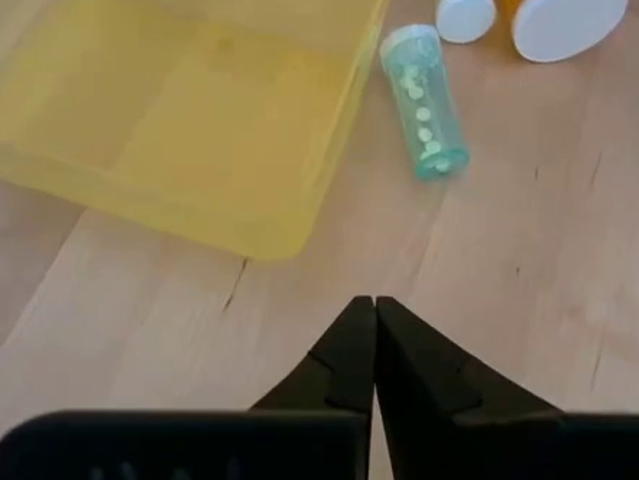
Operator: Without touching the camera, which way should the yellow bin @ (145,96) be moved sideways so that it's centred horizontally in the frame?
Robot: Right
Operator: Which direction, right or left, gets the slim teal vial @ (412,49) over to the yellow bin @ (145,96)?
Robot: Left
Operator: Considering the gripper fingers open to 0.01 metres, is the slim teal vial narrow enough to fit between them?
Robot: No
